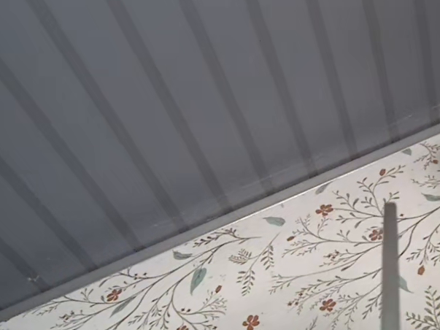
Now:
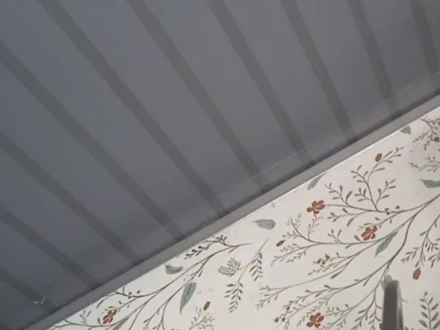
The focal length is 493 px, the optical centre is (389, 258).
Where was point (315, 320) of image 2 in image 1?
[328, 305]
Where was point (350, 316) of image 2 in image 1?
[361, 303]
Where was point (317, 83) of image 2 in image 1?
[332, 102]
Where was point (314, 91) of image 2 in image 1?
[328, 108]
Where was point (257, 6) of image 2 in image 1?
[293, 27]
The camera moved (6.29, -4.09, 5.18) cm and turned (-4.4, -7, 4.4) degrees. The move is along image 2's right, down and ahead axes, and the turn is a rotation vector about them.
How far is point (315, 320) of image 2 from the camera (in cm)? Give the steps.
Same point in image 1: (328, 305)
Lens distortion: small
With the camera's turn undone = (328, 305) rotated by (4.4, 7, -4.4) degrees = (391, 269)
Shift in x = 391 - 315 = 76 px
Pixels from centre = 391 - 389 = 2 px
Depth = (focal length · move right - pixels from centre · move ahead) / shift = (493 · 6.29 - 2 · 5.18) / 76 = (3100.97 - 10.36) / 76 = 3090.61 / 76 = 40.7 cm
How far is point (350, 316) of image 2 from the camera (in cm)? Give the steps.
Same point in image 1: (361, 303)
Lens distortion: small
With the camera's turn undone = (361, 303) rotated by (4.4, 7, -4.4) degrees = (423, 265)
Shift in x = 423 - 350 = 73 px
Pixels from centre = 423 - 389 = 34 px
Depth = (focal length · move right - pixels from centre · move ahead) / shift = (493 · 6.29 - 34 · 5.18) / 73 = (3100.97 - 176.12) / 73 = 2924.85 / 73 = 40.1 cm
